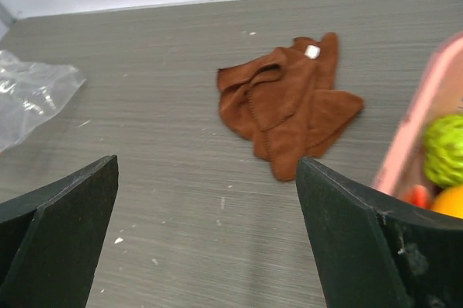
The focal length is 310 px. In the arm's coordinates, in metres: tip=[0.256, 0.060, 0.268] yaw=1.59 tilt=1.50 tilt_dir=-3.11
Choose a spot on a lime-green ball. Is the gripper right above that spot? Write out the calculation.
Lime-green ball: pixel (443, 137)
Spot straight below the gripper: (265, 267)
Offset right in the image: about 0.186 m
Offset up in the image: about 0.081 m
Image right, in the arm's axes = (cos(yaw), sin(yaw)) = (cos(1.59), sin(1.59)) = (-0.019, 1.000)
Image up, in the arm's axes = (-sin(yaw), cos(yaw)) = (-1.000, -0.019)
Move = offset right * image right + offset up * image up = 0.186 * (-0.019, 1.000) + 0.081 * (-1.000, -0.019) = (-0.085, 0.184) m
New position = tip + move = (0.256, 0.060) + (-0.085, 0.184) = (0.171, 0.244) m
Length of the move = sqrt((-0.085)^2 + 0.184^2) = 0.203 m
Lined up (within 0.02 m)? 0.203 >= 0.02, so no
